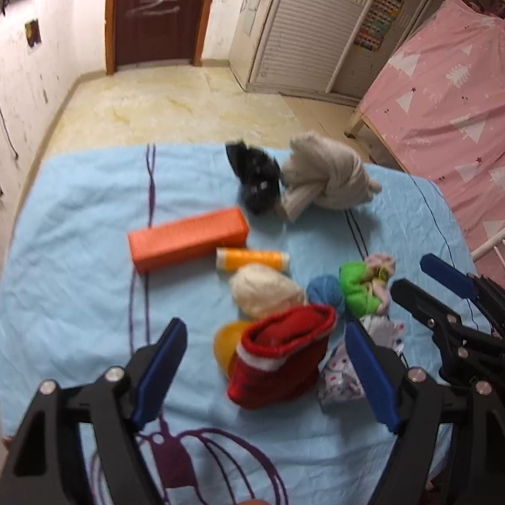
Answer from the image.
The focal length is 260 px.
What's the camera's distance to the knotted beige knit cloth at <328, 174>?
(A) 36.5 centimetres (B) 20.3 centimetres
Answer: (B)
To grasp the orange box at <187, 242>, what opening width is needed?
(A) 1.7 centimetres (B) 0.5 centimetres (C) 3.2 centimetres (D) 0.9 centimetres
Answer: (C)
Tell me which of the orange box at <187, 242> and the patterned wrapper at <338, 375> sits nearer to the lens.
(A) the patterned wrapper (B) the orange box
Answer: (A)
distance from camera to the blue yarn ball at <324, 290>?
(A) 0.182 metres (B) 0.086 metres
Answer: (A)
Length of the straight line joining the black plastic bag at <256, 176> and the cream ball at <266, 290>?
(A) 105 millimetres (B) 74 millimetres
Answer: (A)
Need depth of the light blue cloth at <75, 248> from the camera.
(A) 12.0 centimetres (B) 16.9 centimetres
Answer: (B)
